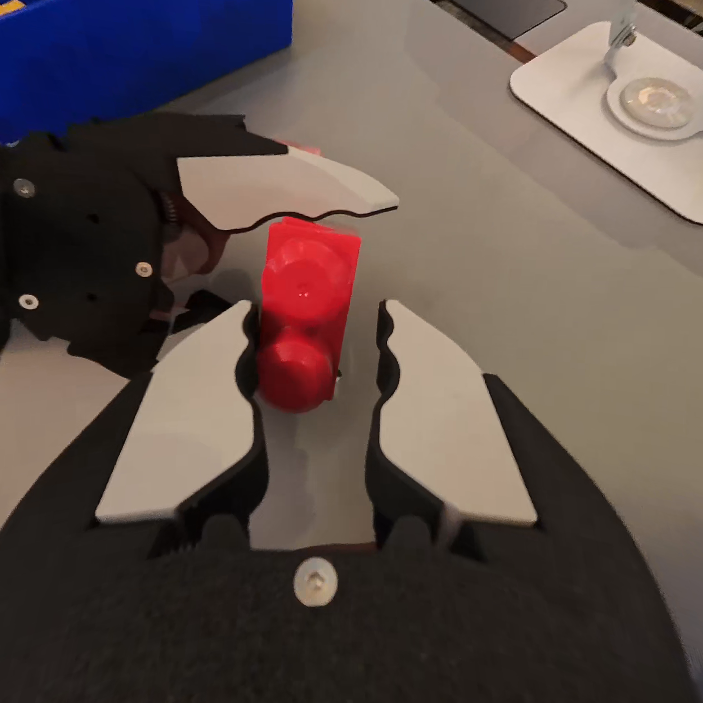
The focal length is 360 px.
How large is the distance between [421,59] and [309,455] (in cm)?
39.9

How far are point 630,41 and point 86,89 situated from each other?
0.492 meters

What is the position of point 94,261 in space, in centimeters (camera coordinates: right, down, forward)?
(-9.4, -3.3, 12.3)

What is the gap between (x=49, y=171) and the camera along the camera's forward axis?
10.7cm

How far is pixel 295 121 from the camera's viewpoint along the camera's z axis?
323mm

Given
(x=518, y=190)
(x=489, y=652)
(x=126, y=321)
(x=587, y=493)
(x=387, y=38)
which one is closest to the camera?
(x=489, y=652)

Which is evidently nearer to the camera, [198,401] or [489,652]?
[489,652]

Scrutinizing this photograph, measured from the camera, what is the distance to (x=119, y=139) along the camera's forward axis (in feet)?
0.364

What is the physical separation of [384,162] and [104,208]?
0.258 meters

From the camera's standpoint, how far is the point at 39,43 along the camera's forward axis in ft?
0.726

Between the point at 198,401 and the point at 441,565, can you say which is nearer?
the point at 441,565

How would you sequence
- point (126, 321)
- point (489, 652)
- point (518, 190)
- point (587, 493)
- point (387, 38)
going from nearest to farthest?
point (489, 652)
point (587, 493)
point (126, 321)
point (518, 190)
point (387, 38)

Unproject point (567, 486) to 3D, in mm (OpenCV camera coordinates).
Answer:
(39, 24, 71)

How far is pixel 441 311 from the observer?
274mm

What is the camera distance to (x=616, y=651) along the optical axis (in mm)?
52

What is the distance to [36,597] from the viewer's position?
49mm

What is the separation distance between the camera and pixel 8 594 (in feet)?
0.160

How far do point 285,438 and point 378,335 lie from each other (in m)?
0.135

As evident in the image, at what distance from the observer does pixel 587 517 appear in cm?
6.7

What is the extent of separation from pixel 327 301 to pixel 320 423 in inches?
5.82

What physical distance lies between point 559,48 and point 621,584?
0.495 metres

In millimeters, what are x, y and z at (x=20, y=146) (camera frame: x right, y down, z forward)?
(-106, -66, 103)

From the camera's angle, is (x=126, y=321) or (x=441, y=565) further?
(x=126, y=321)
